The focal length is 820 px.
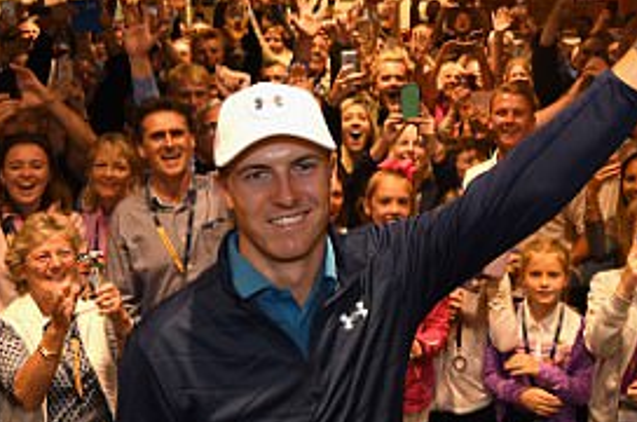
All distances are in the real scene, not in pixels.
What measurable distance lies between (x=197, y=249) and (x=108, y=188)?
479mm

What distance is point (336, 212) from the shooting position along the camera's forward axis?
10.7 ft

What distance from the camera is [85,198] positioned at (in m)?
3.33

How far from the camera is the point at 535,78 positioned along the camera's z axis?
19.0 ft

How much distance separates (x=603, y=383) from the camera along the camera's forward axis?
262cm

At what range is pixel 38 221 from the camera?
2.49 metres

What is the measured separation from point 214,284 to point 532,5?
12.9 meters

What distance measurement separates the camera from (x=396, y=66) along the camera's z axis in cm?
467

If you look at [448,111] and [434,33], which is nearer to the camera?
[448,111]

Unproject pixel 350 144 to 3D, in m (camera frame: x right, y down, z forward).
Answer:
(0.16, -0.33, 3.97)

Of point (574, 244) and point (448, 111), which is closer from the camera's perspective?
point (574, 244)

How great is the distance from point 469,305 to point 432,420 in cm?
51

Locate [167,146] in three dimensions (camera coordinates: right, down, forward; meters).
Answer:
(-0.54, -0.24, 3.03)

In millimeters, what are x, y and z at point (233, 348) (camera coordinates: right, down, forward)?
(-131, 215, 1356)

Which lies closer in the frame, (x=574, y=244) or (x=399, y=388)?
(x=399, y=388)

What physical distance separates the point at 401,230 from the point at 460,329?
141 centimetres

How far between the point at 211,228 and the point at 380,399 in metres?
1.72

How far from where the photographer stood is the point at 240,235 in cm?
145

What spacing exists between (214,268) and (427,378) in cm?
150

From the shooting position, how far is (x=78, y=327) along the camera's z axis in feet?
8.46

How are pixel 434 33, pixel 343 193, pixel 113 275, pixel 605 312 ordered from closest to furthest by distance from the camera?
pixel 605 312 < pixel 113 275 < pixel 343 193 < pixel 434 33

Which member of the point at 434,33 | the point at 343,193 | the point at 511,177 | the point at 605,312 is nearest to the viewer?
the point at 511,177

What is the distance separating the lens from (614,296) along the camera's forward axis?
7.59ft
